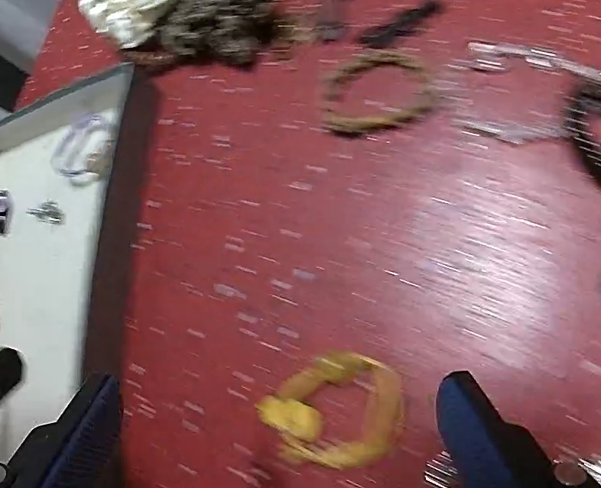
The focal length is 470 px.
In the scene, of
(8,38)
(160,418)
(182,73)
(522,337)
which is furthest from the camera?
(8,38)

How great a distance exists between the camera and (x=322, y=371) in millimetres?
199

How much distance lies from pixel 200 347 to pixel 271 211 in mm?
78

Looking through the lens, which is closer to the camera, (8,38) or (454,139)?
(454,139)

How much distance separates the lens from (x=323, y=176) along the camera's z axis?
0.23 metres

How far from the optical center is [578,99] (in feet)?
0.58

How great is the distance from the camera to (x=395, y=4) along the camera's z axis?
0.802 feet

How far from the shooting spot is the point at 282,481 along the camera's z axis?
0.20m

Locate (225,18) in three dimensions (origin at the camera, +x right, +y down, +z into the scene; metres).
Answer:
(-0.043, -0.134, 0.254)

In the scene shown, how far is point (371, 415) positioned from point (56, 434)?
0.453 ft

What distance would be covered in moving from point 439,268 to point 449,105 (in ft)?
0.27

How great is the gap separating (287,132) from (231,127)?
0.126 ft

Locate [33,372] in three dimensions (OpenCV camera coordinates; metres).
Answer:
(-0.182, 0.087, 0.276)

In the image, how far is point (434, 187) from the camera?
0.678ft

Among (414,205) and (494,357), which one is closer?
(494,357)

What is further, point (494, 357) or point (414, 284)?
point (414, 284)

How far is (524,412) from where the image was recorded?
165 millimetres

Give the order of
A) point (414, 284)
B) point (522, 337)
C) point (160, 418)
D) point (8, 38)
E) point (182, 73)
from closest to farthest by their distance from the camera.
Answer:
point (522, 337)
point (414, 284)
point (160, 418)
point (182, 73)
point (8, 38)

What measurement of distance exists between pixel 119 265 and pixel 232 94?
12.2 cm

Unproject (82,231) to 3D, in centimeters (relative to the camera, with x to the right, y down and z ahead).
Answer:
(-14.4, -0.9, 28.9)

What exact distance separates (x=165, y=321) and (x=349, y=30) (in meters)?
0.20

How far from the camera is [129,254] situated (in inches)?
10.31

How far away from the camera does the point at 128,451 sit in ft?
0.76
